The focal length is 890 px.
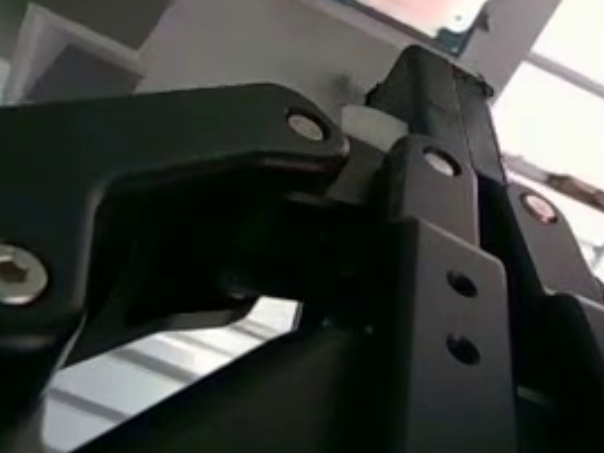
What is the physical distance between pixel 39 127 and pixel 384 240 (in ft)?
0.127

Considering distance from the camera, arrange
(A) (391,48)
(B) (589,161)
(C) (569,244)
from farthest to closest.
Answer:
1. (B) (589,161)
2. (A) (391,48)
3. (C) (569,244)

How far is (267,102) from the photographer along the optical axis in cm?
11.2

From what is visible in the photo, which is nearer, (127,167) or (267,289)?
(127,167)

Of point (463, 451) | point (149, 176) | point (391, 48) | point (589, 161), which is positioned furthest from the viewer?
point (589, 161)

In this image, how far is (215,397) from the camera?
7.7cm

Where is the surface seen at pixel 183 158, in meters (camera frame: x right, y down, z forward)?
(-0.012, -0.007, 0.096)

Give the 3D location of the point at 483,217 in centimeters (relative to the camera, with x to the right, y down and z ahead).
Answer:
(2.6, -0.1, 12.5)

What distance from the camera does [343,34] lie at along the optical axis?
0.282m

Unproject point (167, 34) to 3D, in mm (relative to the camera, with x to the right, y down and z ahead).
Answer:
(-43, -63, 291)

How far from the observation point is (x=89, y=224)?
82 mm

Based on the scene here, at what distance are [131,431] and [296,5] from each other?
0.224m

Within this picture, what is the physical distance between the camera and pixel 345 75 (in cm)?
29.0

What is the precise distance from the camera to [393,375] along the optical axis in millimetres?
77

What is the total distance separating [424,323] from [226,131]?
34 millimetres

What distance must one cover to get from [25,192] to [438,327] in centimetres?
4.0

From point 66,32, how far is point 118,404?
0.625 feet

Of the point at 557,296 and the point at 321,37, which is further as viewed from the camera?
the point at 321,37

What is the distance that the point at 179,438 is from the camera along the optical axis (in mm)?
72

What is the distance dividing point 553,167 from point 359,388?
0.790 feet

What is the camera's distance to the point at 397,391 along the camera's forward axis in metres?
0.075

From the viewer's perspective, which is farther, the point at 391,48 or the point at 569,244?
the point at 391,48

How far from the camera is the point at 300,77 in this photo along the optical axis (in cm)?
29.3
